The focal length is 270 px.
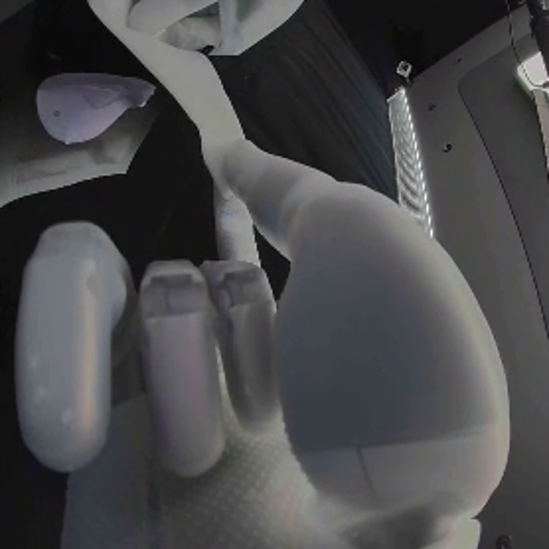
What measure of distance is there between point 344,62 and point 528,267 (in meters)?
1.81

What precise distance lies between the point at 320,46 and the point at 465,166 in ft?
4.09

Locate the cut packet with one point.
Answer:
(70,119)

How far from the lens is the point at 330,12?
6.683ft

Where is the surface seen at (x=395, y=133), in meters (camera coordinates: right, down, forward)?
(1.178, -1.083, 2.251)

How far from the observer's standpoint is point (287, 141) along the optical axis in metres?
1.04

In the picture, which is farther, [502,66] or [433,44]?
[433,44]

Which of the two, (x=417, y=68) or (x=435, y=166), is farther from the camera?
(x=417, y=68)

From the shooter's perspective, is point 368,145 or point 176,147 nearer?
point 176,147

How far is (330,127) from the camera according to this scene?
136.8 centimetres

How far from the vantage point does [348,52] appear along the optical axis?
2.04 metres

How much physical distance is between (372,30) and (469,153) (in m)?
1.50

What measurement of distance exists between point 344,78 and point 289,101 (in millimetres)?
970

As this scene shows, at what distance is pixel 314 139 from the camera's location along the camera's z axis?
1210mm

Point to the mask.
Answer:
[190,81]

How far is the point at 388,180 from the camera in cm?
186.4

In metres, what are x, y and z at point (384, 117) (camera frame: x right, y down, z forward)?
(1.078, -1.227, 2.281)

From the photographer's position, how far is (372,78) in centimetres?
238.4

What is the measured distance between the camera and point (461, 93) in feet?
5.57
